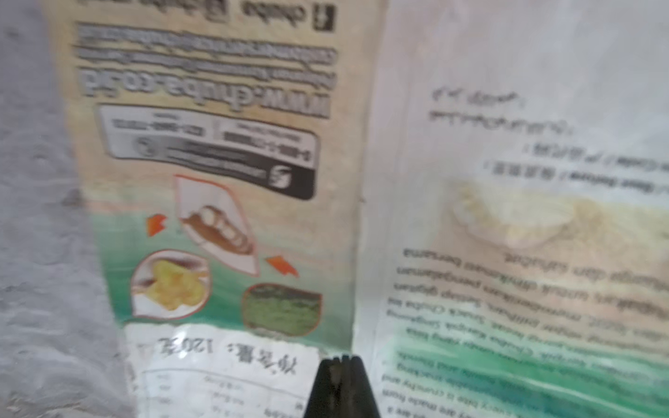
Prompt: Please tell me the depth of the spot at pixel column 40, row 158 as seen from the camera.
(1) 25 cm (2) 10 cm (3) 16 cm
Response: (2)

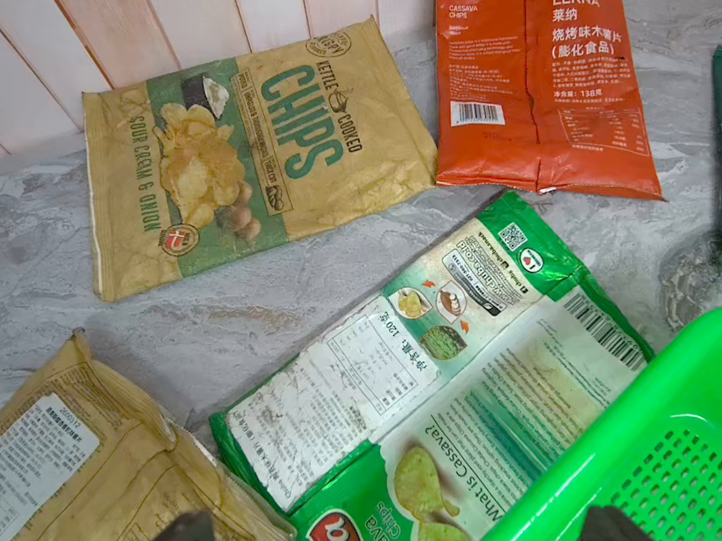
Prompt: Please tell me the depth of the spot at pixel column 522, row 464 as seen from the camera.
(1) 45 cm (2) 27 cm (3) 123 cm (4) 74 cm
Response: (2)

